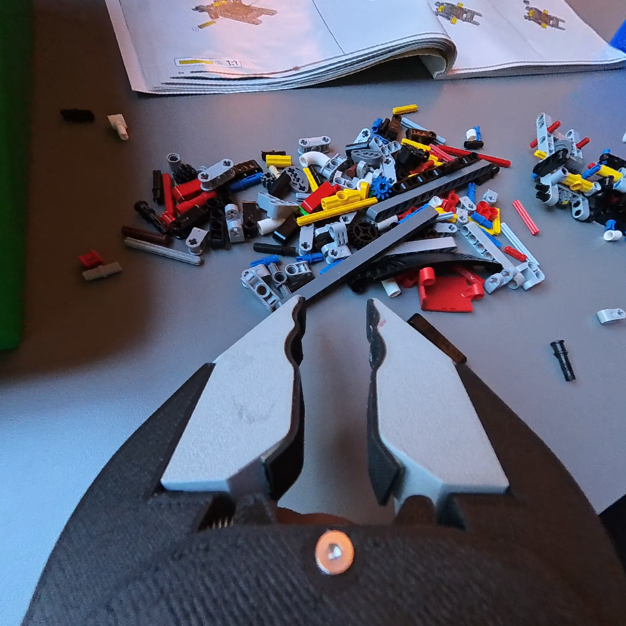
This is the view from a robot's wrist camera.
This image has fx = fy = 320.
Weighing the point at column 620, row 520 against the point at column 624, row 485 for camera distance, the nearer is the point at column 624, row 485.
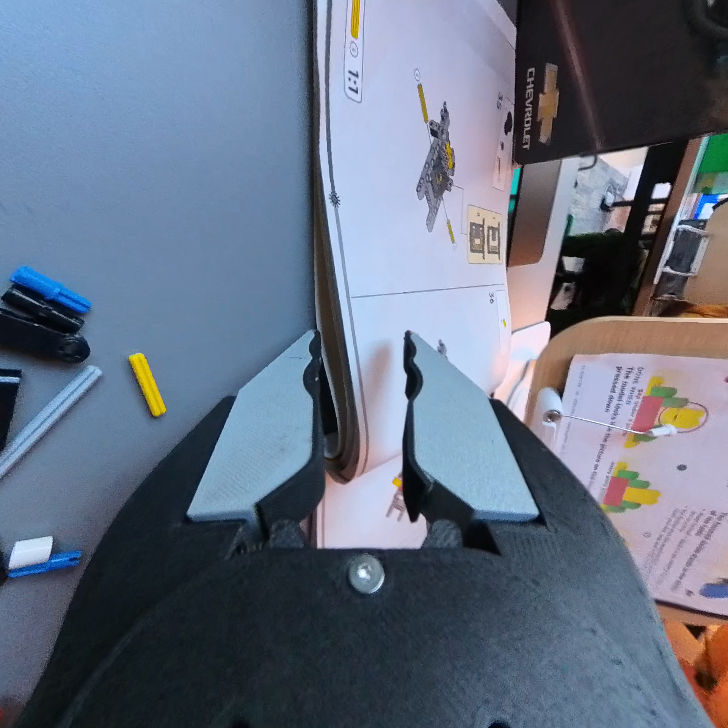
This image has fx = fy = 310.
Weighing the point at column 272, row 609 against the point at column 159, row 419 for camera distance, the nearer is the point at column 272, row 609.
